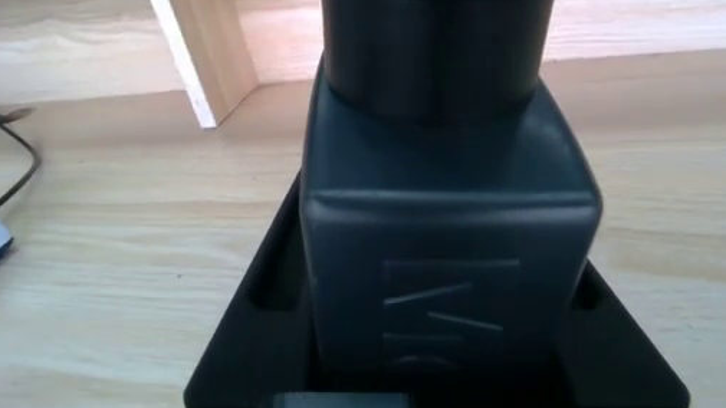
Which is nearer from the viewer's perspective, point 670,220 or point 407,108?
point 407,108

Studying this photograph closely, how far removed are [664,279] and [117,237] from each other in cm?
34.8

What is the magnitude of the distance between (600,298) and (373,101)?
0.054 meters

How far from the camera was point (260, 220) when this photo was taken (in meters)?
0.324

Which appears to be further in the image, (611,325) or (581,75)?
(581,75)

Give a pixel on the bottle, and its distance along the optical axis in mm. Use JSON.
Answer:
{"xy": [442, 230], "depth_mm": 58}

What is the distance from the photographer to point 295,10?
1.569 feet

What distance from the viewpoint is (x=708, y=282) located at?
8.73 inches

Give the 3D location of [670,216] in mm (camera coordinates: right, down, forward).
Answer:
(173, 7, 258)

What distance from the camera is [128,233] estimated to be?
1.137 feet

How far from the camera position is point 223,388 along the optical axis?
69 millimetres

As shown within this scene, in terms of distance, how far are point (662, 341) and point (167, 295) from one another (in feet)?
0.849

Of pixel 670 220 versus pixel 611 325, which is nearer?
pixel 611 325

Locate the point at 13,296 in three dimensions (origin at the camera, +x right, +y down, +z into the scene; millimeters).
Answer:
(-228, 61, 315)

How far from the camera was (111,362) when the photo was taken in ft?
0.819

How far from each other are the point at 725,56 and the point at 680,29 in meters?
0.042

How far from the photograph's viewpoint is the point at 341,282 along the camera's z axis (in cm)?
6.4

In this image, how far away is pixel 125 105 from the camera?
1.896 feet
